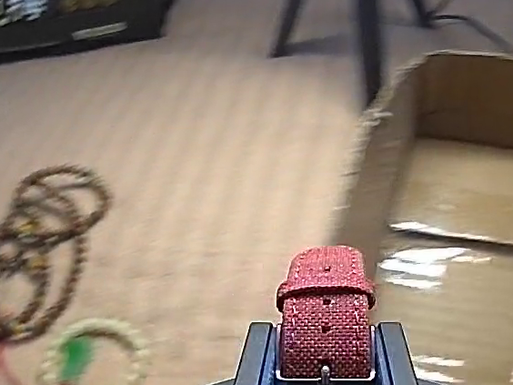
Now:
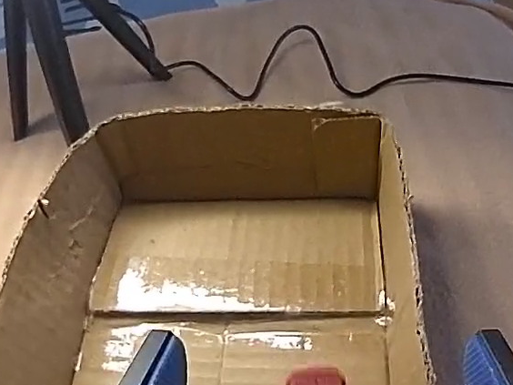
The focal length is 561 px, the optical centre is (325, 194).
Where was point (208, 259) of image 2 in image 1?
[511, 198]
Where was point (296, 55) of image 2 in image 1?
out of view
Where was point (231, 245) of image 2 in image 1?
out of view
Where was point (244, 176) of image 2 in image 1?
out of view
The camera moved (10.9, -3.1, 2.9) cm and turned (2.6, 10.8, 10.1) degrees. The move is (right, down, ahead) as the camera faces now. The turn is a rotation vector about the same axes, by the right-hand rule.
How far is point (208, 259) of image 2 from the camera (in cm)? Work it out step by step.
Same point in image 1: (511, 198)
Lens distortion: too large to triangulate
Depth ≈ 29.2 cm
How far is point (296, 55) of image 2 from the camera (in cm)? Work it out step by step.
Same point in image 1: out of view, so can't triangulate
Depth ≈ 42.8 cm
